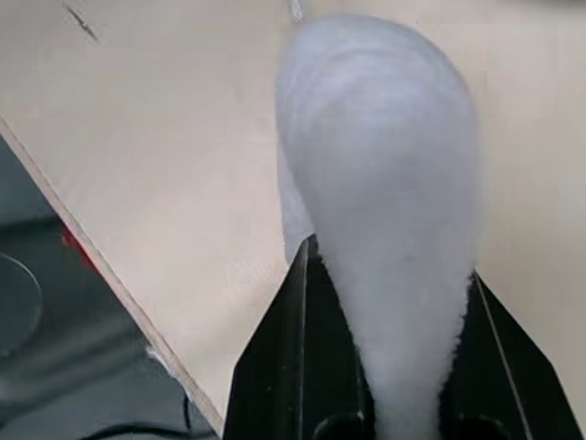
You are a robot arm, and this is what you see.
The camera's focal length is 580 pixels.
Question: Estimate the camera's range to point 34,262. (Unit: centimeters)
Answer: 31.6 centimeters.

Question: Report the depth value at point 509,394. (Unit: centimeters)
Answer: 6.1 centimeters.

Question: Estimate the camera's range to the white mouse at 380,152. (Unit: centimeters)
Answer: 6.7 centimeters.

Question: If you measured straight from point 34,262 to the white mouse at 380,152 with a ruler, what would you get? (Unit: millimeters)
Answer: 291 millimeters.

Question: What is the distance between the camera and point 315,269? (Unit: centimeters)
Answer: 6.8 centimeters.

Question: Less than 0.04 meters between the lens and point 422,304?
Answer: No.

